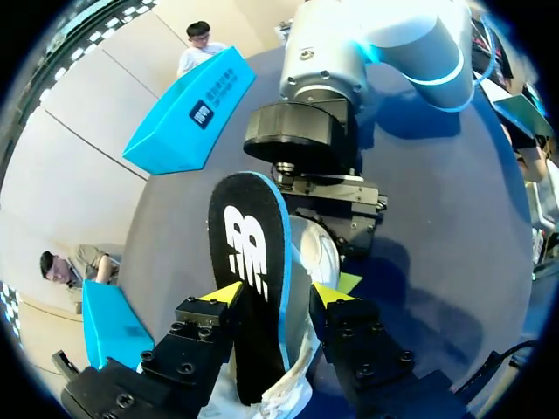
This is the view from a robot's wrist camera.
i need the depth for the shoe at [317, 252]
Looks like 113 millimetres.
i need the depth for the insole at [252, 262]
Looks like 108 millimetres.
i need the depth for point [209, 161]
Looks like 373 millimetres.
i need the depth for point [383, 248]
Looks like 178 millimetres.
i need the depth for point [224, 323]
Looks like 74 millimetres.
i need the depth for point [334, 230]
Looks like 210 millimetres.
